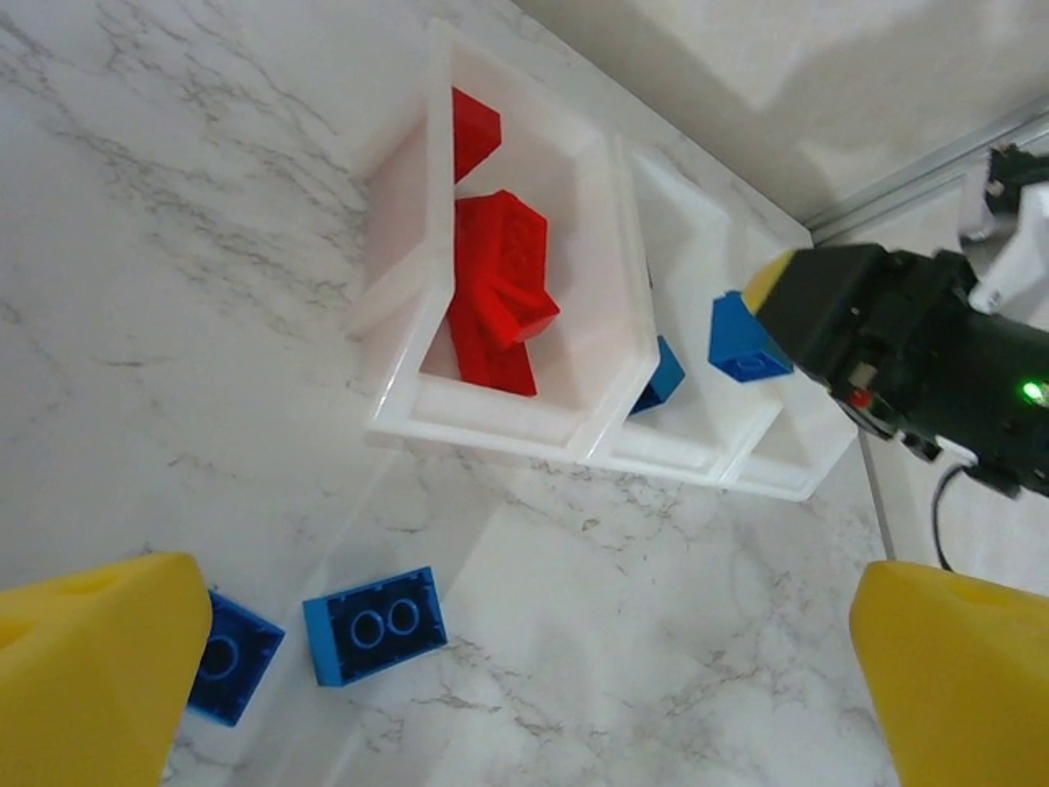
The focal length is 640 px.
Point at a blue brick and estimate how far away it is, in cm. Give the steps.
Pixel: (366, 630)
Endpoints: (310, 647), (439, 610)
Apparent span = √((439 - 310)² + (647 - 610)²) = 134 px
Physical span ≈ 5.1 cm
Depth = focal length · physical span / apparent span = 640 · 5.1 / 134 = 24.4 cm
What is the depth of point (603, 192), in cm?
34.3
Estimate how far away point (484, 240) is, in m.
0.288
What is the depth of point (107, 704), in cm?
7.3
